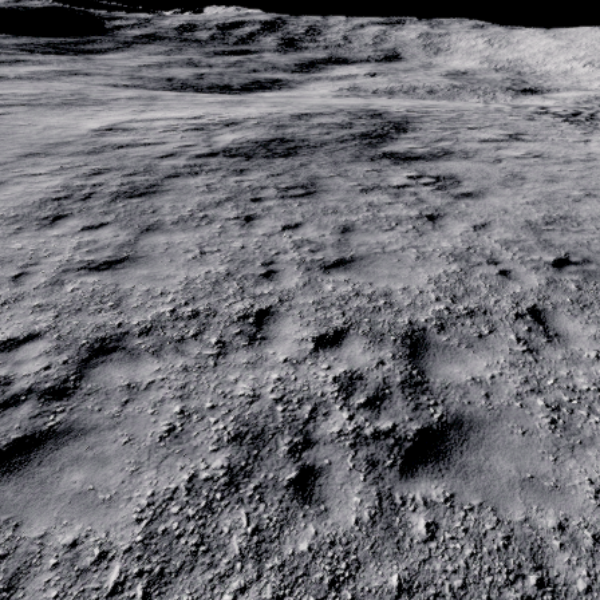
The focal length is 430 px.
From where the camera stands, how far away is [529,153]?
17548 millimetres

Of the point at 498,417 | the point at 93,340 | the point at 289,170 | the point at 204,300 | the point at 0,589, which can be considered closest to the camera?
the point at 0,589

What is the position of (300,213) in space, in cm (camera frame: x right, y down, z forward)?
(-4, -192, 1010)

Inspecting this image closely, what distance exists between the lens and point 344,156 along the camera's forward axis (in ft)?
51.0

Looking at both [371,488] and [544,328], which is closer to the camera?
[371,488]

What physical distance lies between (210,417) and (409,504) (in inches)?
82.7

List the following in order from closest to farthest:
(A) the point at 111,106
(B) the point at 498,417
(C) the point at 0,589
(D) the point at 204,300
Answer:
1. (C) the point at 0,589
2. (B) the point at 498,417
3. (D) the point at 204,300
4. (A) the point at 111,106

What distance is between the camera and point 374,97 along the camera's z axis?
84724 millimetres

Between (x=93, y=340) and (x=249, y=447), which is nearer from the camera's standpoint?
(x=249, y=447)

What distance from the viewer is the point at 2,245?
762 cm

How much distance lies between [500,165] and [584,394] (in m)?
11.9

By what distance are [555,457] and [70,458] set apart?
4.78 metres

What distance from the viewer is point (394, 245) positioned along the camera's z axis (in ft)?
28.8

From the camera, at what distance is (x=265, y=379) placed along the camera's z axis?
501cm

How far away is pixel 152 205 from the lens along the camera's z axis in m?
10.0

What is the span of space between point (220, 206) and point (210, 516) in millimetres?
7949

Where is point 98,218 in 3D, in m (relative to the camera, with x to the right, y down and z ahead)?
(-4.39, -1.73, 9.09)

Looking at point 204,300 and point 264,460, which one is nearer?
point 264,460

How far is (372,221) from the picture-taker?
9924 mm

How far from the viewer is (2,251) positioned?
24.3 ft

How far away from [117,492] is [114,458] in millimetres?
377

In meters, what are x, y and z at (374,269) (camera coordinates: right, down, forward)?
(1.25, -0.48, 7.78)

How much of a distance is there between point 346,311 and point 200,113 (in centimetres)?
1979
